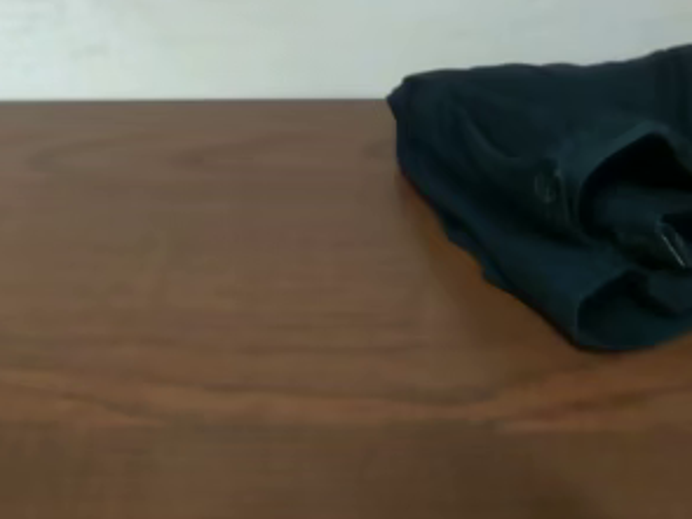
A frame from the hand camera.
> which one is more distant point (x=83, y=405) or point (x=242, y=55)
Point (x=242, y=55).
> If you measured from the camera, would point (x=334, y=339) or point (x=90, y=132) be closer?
Point (x=334, y=339).
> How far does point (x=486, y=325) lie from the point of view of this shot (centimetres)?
Around 38.3 cm.
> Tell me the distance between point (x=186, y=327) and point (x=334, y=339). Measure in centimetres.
Around 7.5 cm.
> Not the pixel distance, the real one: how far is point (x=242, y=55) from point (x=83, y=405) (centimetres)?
Around 34.2 cm.
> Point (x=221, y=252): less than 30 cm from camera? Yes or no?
No.
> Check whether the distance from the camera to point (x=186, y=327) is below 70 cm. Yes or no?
Yes.
